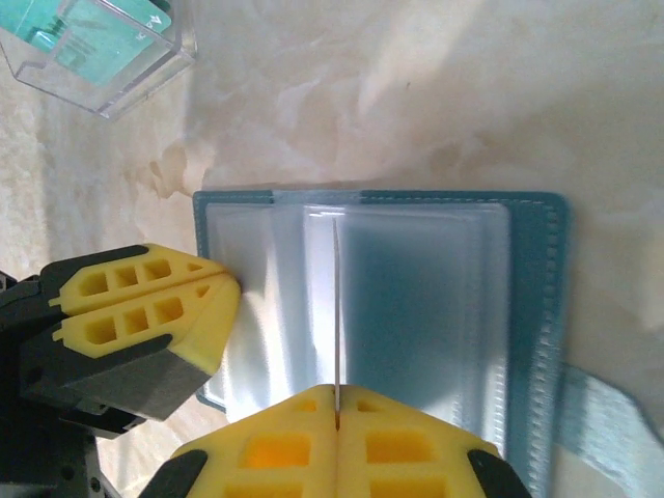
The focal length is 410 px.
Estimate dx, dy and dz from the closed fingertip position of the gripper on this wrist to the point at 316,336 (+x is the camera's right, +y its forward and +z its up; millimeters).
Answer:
(-6, 58, 4)

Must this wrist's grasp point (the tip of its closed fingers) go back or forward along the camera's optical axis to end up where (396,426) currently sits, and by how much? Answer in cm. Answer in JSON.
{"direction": "back", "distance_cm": 2.2}

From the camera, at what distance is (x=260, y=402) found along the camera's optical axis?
0.17 metres

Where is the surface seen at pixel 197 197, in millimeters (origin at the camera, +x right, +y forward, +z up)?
(-65, 195, 27)

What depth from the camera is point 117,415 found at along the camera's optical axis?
0.567ft

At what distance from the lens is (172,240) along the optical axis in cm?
21.9

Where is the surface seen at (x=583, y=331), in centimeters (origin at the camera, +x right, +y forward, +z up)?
(5.9, 9.5, -1.8)

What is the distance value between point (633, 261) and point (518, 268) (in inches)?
0.91

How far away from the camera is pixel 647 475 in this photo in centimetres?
9.0

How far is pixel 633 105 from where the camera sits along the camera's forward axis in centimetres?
8.2

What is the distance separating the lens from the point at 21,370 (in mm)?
136

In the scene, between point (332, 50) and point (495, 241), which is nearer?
point (495, 241)

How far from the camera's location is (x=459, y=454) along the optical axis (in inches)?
2.45

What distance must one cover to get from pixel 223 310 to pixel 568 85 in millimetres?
136

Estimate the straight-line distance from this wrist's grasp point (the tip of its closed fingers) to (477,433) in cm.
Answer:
4.4

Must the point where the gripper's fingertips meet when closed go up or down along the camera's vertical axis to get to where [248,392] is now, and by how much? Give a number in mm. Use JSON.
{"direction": "down", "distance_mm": 26}

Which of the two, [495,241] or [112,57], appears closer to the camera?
[495,241]

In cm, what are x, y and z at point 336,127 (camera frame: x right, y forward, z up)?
(0.1, 13.4, 4.1)

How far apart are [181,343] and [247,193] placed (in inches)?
2.48

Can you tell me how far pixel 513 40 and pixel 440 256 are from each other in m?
0.06

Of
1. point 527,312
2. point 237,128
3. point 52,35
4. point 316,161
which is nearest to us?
point 527,312

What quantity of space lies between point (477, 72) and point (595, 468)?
10.1cm

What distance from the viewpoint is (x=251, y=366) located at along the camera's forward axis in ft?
0.58

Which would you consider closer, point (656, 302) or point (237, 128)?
point (656, 302)

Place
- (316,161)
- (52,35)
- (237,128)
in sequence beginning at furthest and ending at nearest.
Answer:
(52,35) > (237,128) > (316,161)

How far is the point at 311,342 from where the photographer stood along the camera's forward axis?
0.503ft
